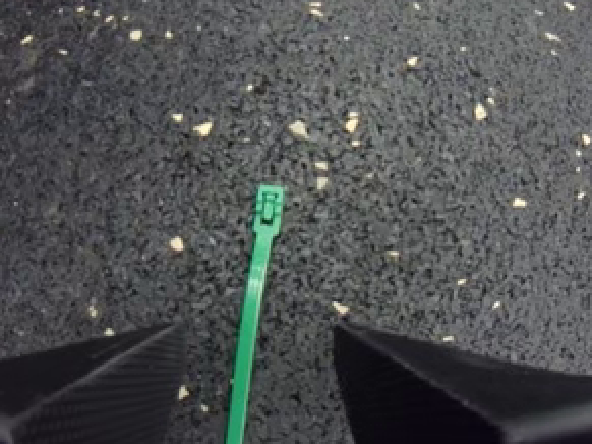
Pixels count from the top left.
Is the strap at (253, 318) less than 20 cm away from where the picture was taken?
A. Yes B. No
A. Yes
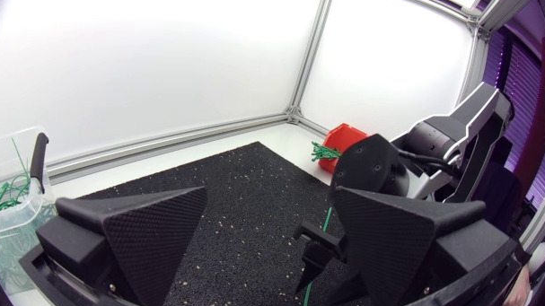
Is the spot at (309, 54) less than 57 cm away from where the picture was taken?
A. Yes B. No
B. No
